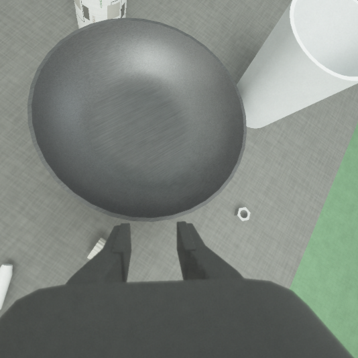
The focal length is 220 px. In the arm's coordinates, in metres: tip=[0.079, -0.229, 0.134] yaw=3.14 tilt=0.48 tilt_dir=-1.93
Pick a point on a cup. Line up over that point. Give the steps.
Cup: pixel (298, 73)
Going straight down, the gripper lands at: (139, 232)
Error right in the picture ≈ 0.108 m
Error up in the picture ≈ 0.111 m
Picture right, in the arm's axes = (cos(yaw), sin(yaw)) = (cos(3.14), sin(3.14)) = (-1.000, 0.002)
Picture up, in the arm's axes = (-sin(yaw), cos(yaw)) = (-0.002, -1.000)
Move = error right * picture right + error up * picture up = 0.108 * (-1.000, 0.002) + 0.111 * (-0.002, -1.000) = (-0.108, -0.111) m
Target = tip + move = (0.079, -0.229) + (-0.108, -0.111) = (-0.029, -0.340) m
Distance to move = sqrt((-0.108)^2 + (-0.111)^2) = 0.155 m
Lined up before the move (within 0.02 m)? 0.155 >= 0.02, so no
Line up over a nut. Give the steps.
Nut: pixel (245, 213)
Going straight down, the gripper lands at: (139, 232)
Error right in the picture ≈ 0.109 m
Error up in the picture ≈ 0.015 m
Picture right, in the arm's axes = (cos(yaw), sin(yaw)) = (cos(3.14), sin(3.14)) = (-1.000, 0.002)
Picture up, in the arm's axes = (-sin(yaw), cos(yaw)) = (-0.002, -1.000)
Move = error right * picture right + error up * picture up = 0.109 * (-1.000, 0.002) + 0.015 * (-0.002, -1.000) = (-0.109, -0.015) m
Target = tip + move = (0.079, -0.229) + (-0.109, -0.015) = (-0.030, -0.244) m
Distance to move = sqrt((-0.109)^2 + (-0.015)^2) = 0.110 m
Lined up before the move (within 0.02 m)? 0.110 >= 0.02, so no
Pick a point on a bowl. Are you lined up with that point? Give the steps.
Bowl: pixel (137, 119)
Going straight down, the gripper lands at: (139, 232)
Error right in the picture ≈ -0.001 m
Error up in the picture ≈ 0.111 m
Picture right, in the arm's axes = (cos(yaw), sin(yaw)) = (cos(3.14), sin(3.14)) = (-1.000, 0.002)
Picture up, in the arm's axes = (-sin(yaw), cos(yaw)) = (-0.002, -1.000)
Move = error right * picture right + error up * picture up = -0.001 * (-1.000, 0.002) + 0.111 * (-0.002, -1.000) = (0.001, -0.111) m
Target = tip + move = (0.079, -0.229) + (0.001, -0.111) = (0.080, -0.340) m
Distance to move = sqrt(0.001^2 + (-0.111)^2) = 0.111 m
Lined up (within 0.02 m)? 0.111 >= 0.02, so no
